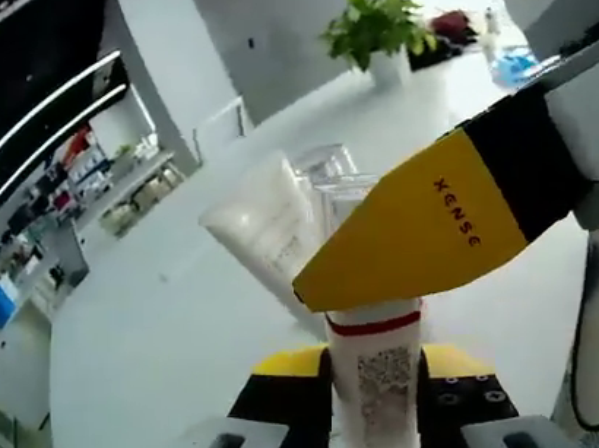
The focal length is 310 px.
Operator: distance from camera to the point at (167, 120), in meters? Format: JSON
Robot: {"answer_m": 2.471}
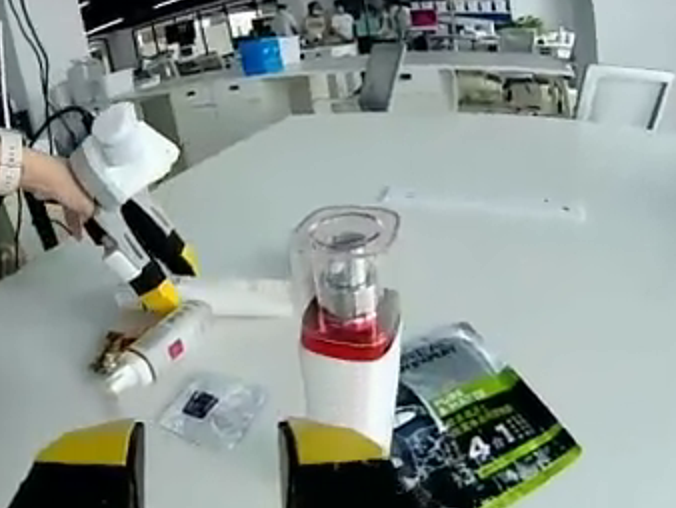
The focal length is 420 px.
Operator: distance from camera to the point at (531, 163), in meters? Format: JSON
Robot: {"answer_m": 0.677}
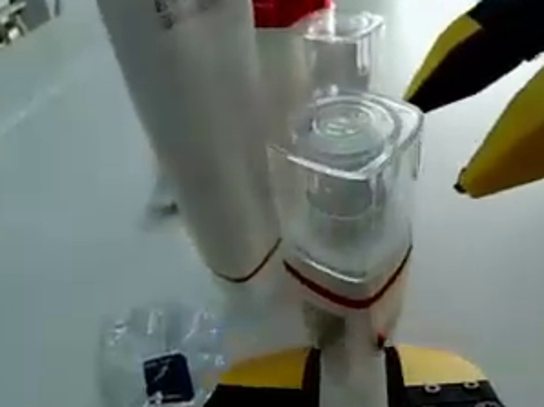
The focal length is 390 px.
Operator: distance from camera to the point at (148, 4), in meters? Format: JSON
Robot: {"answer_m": 0.082}
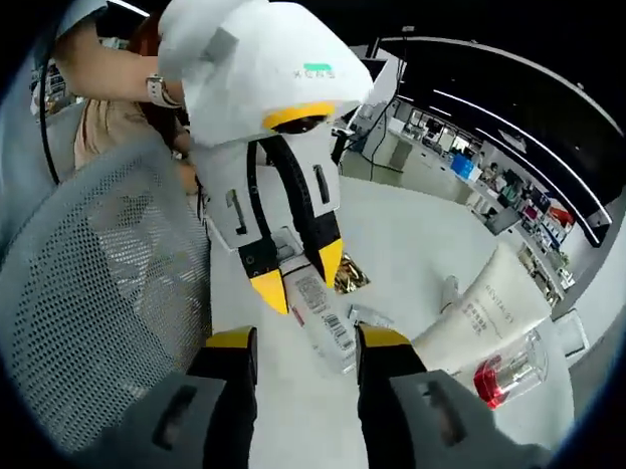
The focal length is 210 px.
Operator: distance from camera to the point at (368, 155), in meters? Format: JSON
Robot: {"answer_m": 3.420}
